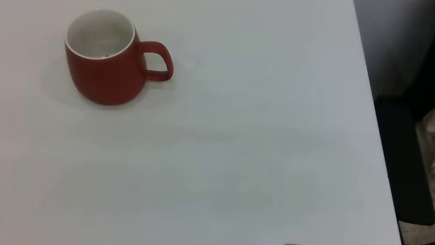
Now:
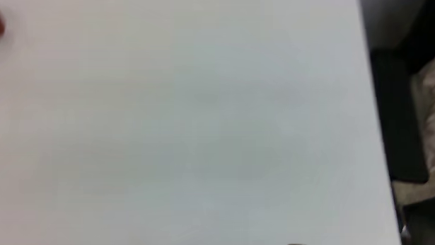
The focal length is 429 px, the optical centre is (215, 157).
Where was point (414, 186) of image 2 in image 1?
[420, 229]
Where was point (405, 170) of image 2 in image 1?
[411, 212]
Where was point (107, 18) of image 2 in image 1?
hidden
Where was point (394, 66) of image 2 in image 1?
[398, 113]
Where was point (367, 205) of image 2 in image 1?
[375, 242]
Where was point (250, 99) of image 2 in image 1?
[261, 137]
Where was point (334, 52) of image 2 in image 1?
[342, 96]
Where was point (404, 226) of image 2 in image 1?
out of view
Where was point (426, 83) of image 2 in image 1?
[429, 130]
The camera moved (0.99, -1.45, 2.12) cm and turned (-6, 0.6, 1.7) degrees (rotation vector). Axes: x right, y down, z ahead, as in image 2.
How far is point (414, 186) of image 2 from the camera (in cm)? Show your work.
In image 1: (420, 229)
Lens distortion: small
With the camera's turn undone = (420, 229) rotated by (6, -0.6, -1.7) degrees = (414, 177)
Shift in y = 177 − 186 = -9 px, too small to triangulate
Depth by eye ≈ 70.4 cm
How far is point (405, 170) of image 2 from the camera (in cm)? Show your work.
In image 1: (411, 212)
Lens distortion: small
With the camera's turn undone = (411, 212) rotated by (6, -0.6, -1.7) degrees = (405, 161)
Shift in y = 161 − 170 = -9 px, too small to triangulate
Depth by eye ≈ 66.6 cm
